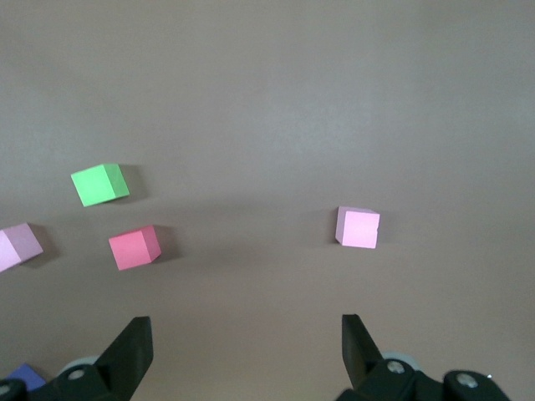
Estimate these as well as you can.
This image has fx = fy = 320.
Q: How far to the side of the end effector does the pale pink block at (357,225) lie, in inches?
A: Right: 6.5 inches.
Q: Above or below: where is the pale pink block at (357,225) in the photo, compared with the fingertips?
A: Above.
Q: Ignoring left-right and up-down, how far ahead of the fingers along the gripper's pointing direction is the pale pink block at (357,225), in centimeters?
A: ~39.2 centimeters.
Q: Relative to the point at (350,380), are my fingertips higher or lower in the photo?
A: Higher.
